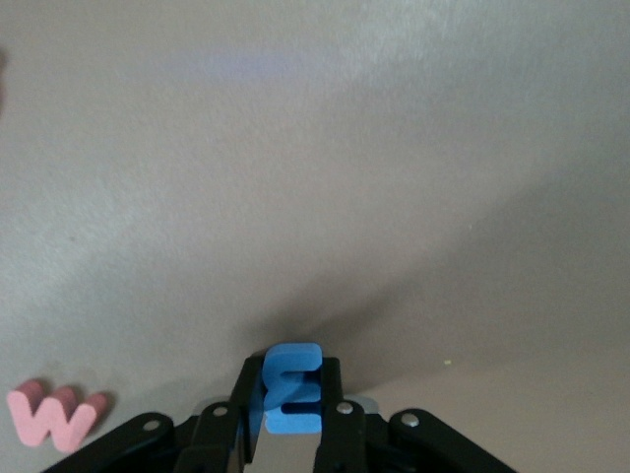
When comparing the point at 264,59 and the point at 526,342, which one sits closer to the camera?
the point at 264,59

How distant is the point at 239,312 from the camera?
0.155m

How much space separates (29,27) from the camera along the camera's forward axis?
0.134 metres

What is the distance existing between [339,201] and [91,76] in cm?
10.2

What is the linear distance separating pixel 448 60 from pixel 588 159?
0.216ft

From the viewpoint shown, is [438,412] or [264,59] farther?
[438,412]

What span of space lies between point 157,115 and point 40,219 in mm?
62

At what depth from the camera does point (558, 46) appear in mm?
136

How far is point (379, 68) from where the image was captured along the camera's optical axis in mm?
137

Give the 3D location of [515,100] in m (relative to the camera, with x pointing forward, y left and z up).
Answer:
(0.139, -0.073, 0.051)

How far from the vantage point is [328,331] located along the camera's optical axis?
156 millimetres

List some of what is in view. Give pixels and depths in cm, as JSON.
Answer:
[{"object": "blue letter", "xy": [292, 400], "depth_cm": 14.7}]

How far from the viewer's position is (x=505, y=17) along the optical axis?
0.439 ft

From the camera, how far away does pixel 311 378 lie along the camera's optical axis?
0.149m

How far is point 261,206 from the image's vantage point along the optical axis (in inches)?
5.77

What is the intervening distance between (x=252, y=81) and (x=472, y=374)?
0.147 meters

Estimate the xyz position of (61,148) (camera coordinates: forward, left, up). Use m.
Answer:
(0.142, 0.096, 0.034)
